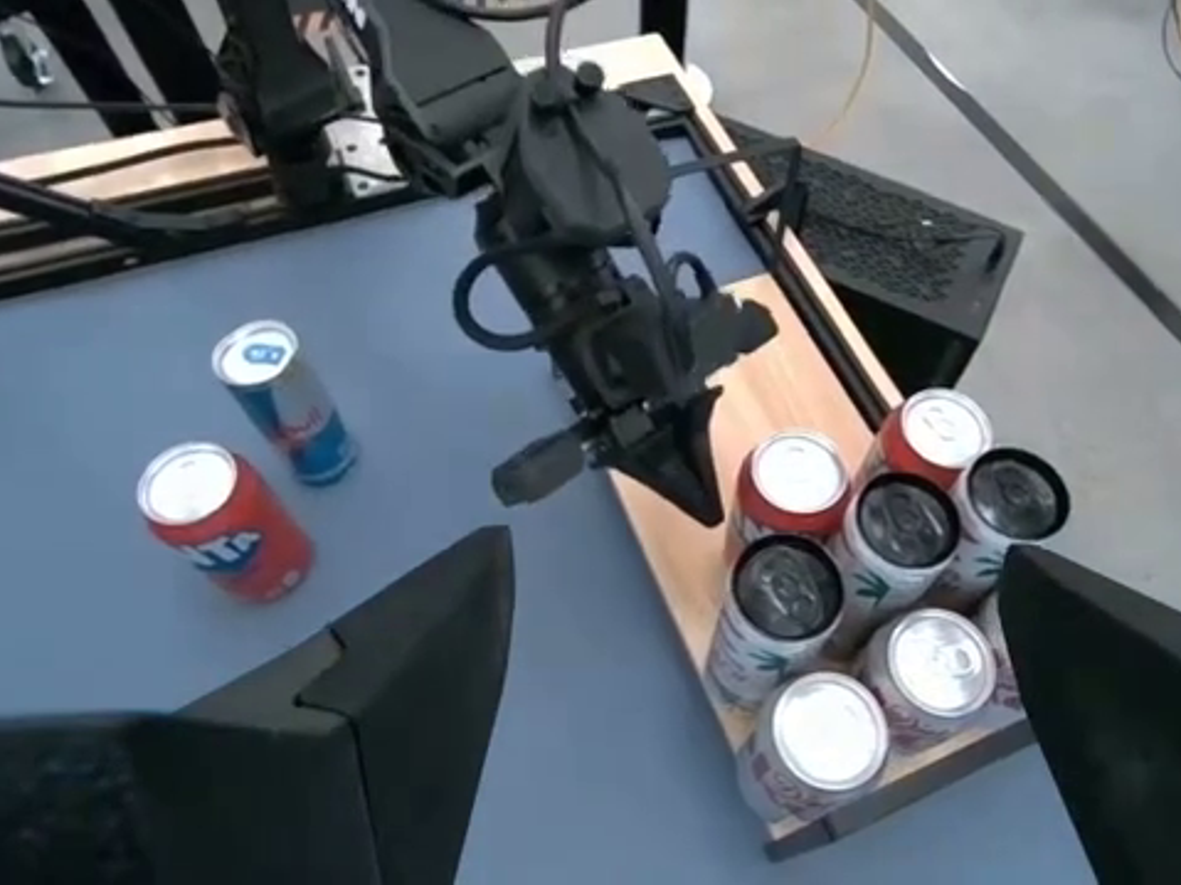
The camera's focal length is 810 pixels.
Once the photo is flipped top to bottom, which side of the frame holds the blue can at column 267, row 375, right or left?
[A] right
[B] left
[B] left

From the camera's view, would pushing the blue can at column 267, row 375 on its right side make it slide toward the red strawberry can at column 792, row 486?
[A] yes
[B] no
[B] no

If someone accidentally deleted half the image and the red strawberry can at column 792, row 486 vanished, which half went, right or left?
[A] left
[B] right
[B] right

